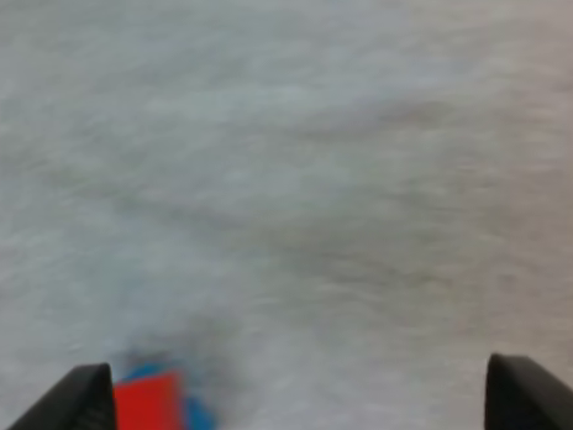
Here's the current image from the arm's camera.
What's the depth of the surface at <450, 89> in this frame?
32.0cm
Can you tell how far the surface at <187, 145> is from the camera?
31.8cm
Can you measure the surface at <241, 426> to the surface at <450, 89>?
16.5cm
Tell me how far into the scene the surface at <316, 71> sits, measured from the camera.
32.0cm
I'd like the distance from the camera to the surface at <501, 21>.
32.2cm
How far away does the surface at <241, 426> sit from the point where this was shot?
30.8cm
